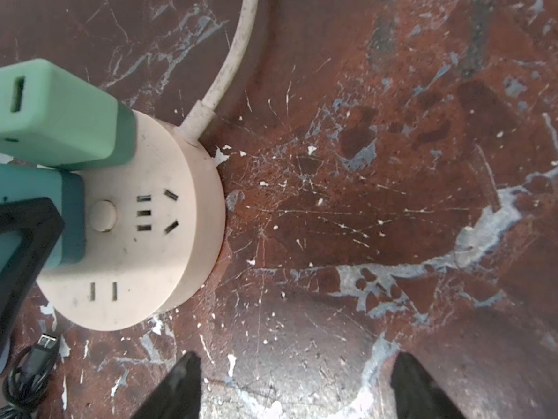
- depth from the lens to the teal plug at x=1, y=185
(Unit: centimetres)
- 12.6 centimetres
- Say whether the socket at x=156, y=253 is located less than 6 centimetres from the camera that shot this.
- No
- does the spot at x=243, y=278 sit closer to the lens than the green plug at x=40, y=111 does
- No
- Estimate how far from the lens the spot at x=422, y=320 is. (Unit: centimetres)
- 14.2 centimetres
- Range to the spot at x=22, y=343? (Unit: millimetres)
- 209 millimetres
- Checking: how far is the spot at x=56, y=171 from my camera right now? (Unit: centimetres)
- 14.7 centimetres
